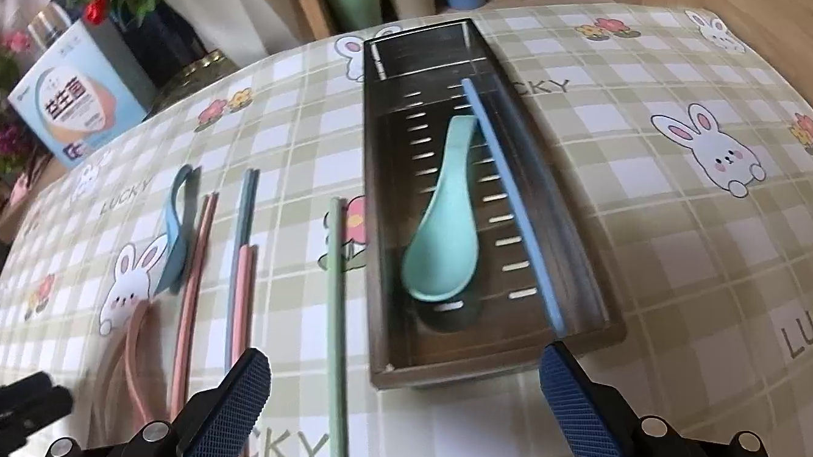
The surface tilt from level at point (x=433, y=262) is 8 degrees.
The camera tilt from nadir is 39 degrees.
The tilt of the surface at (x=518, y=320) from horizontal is 2 degrees.
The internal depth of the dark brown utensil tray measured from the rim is 4.0 centimetres.
